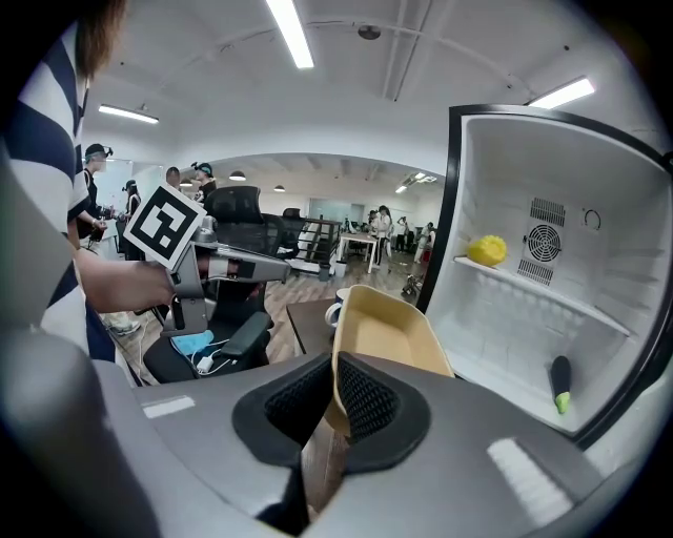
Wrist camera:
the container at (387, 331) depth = 0.6 ft
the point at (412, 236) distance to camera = 15.3 ft
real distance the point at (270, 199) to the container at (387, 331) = 16.2 ft
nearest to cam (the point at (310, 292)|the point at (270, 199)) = the point at (310, 292)
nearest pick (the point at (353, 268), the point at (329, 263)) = the point at (329, 263)
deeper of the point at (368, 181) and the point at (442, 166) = the point at (368, 181)
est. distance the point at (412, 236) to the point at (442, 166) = 8.6 ft
